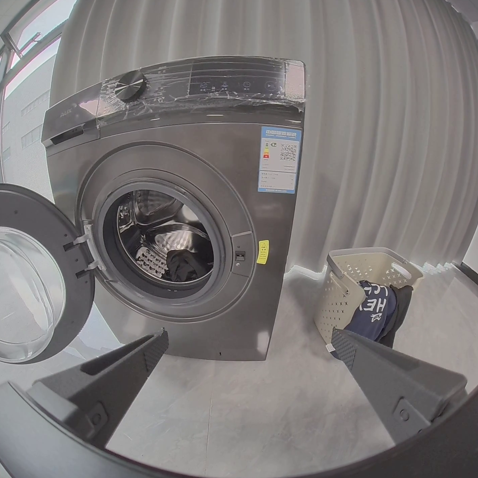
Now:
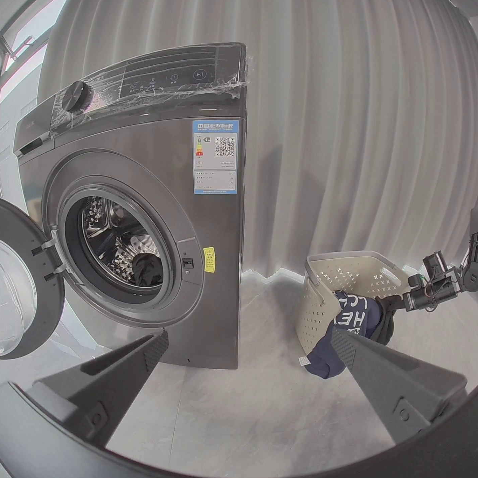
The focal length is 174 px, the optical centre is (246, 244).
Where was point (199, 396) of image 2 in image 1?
[230, 389]
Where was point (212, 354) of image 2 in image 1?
[245, 346]
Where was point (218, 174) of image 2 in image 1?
[281, 175]
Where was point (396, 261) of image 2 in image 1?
[405, 257]
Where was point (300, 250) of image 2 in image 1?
[314, 248]
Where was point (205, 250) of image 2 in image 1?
[260, 243]
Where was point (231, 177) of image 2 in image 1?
[291, 178]
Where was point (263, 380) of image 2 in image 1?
[290, 369]
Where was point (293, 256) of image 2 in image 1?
[307, 254]
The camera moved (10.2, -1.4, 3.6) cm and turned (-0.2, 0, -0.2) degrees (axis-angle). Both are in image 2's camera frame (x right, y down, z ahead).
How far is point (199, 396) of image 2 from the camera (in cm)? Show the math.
Same point in image 1: (230, 389)
Lens distortion: too large to triangulate
Estimated depth: about 45.0 cm
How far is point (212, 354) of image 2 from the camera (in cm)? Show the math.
Same point in image 1: (245, 346)
Lens distortion: too large to triangulate
Estimated depth: about 47.9 cm
